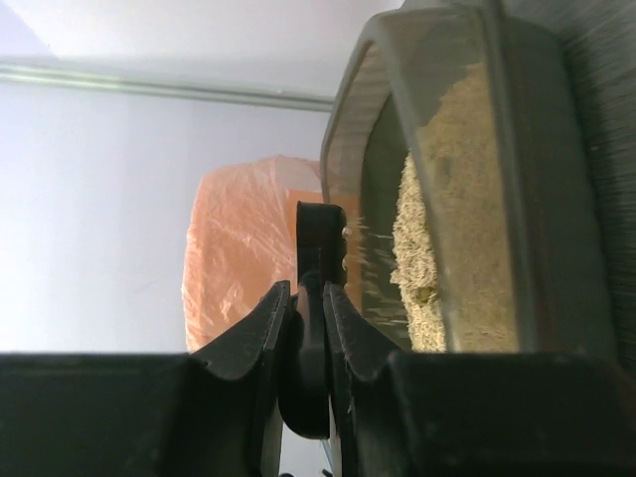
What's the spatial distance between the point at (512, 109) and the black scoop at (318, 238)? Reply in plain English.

approx 11 centimeters

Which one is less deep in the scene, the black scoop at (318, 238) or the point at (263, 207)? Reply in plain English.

The black scoop at (318, 238) is in front.

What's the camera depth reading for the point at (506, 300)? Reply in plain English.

Close to 17 centimeters.

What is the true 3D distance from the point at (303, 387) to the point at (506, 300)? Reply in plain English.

Around 11 centimeters, point to point.

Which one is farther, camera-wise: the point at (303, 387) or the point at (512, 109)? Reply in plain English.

Farther: the point at (512, 109)

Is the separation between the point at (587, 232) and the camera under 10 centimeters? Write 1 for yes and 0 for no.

0

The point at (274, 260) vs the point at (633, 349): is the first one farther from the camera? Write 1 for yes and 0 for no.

1

